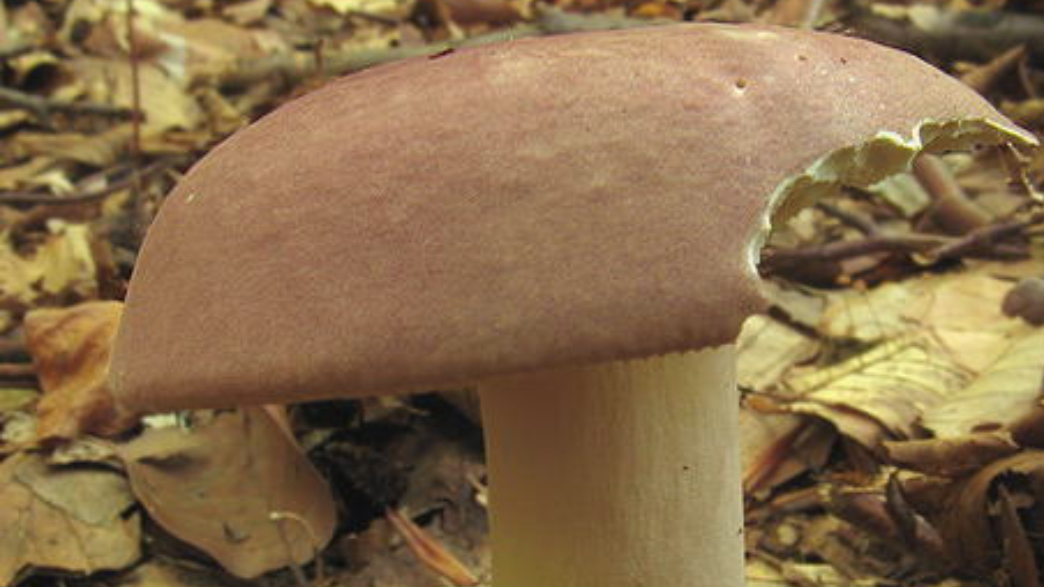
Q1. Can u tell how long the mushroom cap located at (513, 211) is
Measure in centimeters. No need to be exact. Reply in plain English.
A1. Measured end to end, the mushroom cap located at (513, 211) is approximately 8 centimeters.

